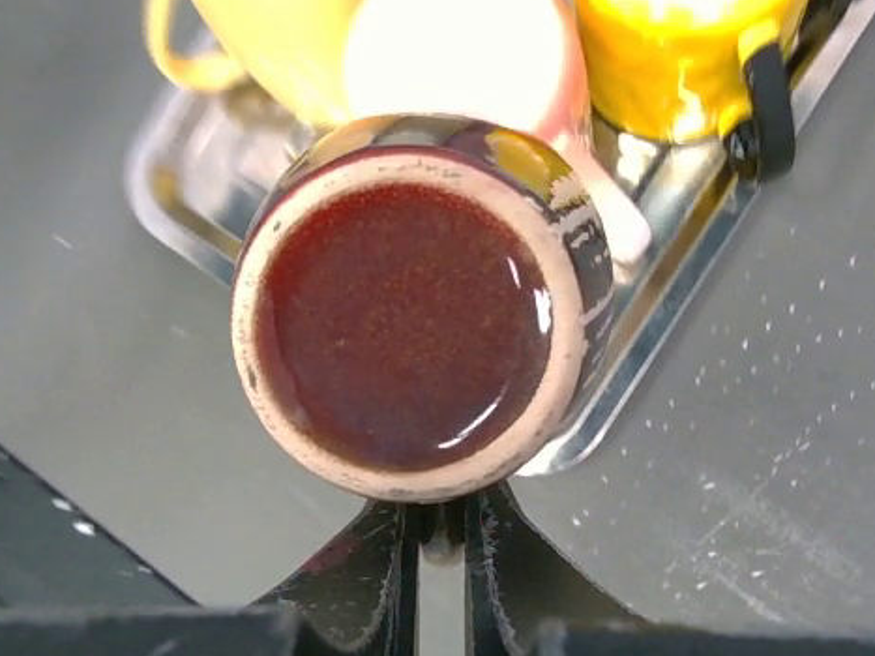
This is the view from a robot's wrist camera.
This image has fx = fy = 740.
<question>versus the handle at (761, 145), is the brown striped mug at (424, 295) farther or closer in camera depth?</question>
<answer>closer</answer>
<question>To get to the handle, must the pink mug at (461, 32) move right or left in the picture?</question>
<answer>right</answer>
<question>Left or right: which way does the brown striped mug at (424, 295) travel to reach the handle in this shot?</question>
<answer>right</answer>
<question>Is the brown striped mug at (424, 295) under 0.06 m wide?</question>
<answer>yes</answer>
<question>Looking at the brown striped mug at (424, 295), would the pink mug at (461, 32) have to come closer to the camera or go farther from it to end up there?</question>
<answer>closer</answer>
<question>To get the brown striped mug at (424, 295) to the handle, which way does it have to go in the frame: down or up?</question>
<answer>up</answer>
